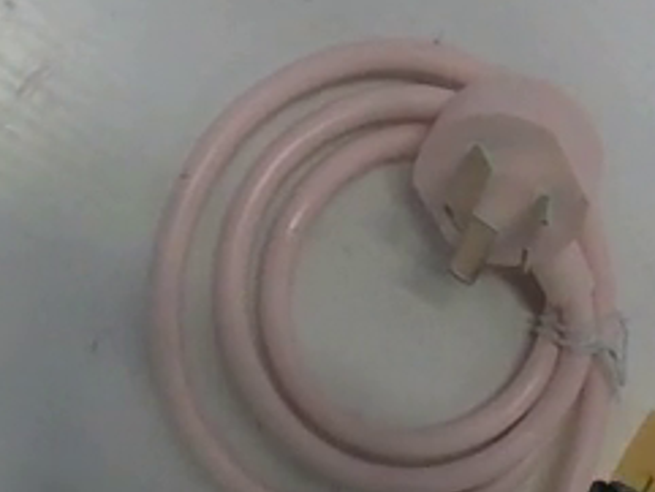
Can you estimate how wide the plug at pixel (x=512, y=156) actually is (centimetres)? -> Something like 3.7 centimetres.
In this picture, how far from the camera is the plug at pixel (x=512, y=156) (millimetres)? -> Depth: 207 millimetres.
